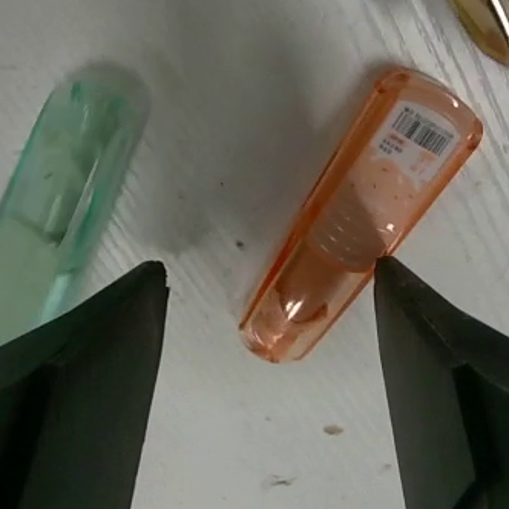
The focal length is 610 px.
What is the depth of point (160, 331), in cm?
14.2
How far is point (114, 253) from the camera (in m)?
0.159
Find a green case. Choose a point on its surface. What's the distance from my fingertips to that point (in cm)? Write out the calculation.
Where the fingertips would meet: at (270, 271), depth ≈ 14.9 cm
Green case: at (45, 212), depth ≈ 15.2 cm
Forward = object depth - fingertip depth = 15.2 - 14.9 = 0.3 cm
Right of the fingertips ≈ -5.7 cm
Down from the fingertips ≈ -1.4 cm
Straight-line distance = sqrt(forward^2 + right^2 + down^2) = sqrt(0.3^2 + (-5.7)^2 + (-1.4)^2) = 5.9 cm
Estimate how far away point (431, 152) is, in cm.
13.9
